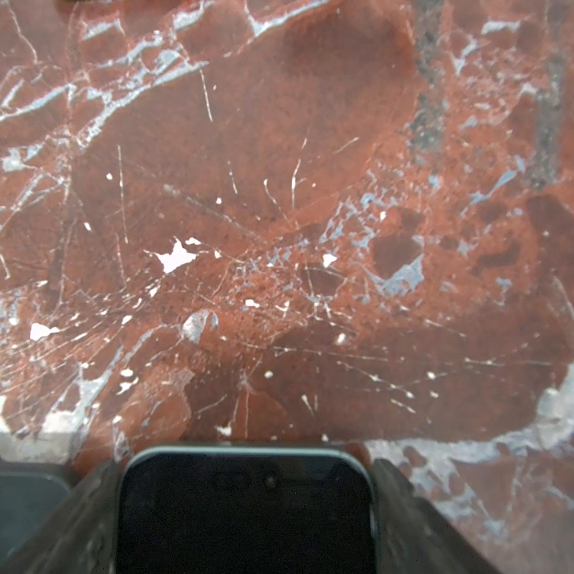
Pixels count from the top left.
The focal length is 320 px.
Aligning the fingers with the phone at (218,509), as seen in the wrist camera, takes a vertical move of 0.5 centimetres down.
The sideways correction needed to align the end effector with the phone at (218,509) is 0.7 centimetres left.
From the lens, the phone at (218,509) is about 9.1 centimetres away.
